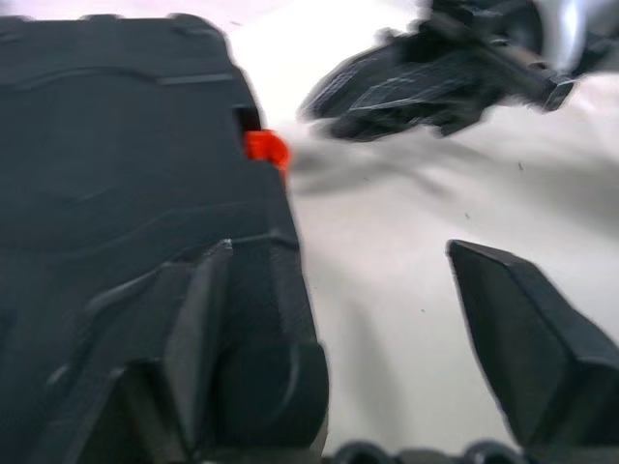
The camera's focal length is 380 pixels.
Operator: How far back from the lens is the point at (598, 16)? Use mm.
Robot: Approx. 165 mm.
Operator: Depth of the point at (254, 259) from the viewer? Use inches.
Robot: Approx. 4.0 in.
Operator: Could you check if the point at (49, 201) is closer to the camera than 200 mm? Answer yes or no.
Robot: Yes.
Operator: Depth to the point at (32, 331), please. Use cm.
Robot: Approx. 8.4 cm.
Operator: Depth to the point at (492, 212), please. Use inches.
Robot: Approx. 8.9 in.
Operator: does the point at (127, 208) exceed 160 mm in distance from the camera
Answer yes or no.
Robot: No.
